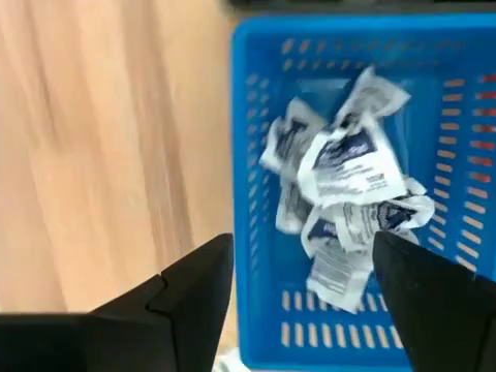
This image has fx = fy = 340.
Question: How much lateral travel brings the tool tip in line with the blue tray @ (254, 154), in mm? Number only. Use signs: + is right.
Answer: -18

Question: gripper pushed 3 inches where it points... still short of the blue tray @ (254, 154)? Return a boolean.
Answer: False

